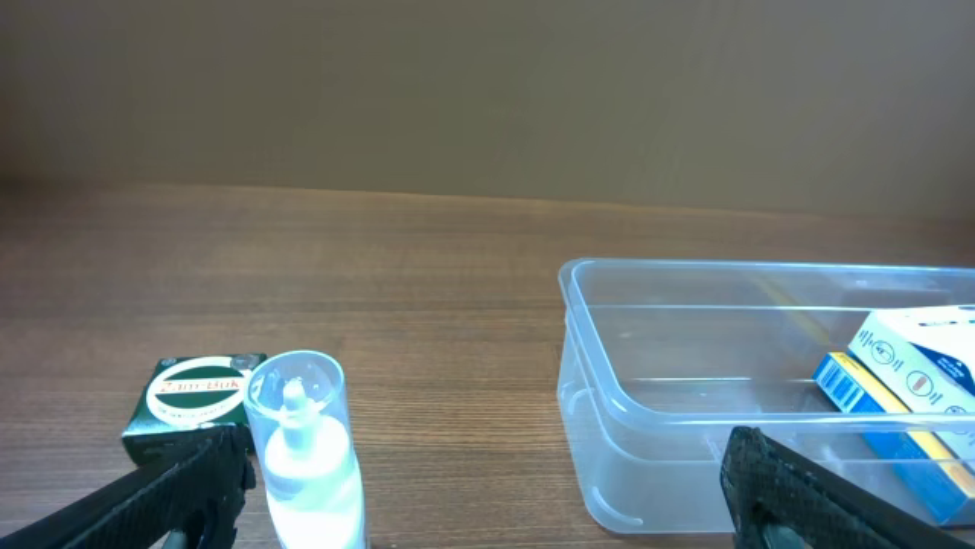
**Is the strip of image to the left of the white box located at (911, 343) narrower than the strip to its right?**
no

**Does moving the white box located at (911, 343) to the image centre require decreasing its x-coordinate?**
yes

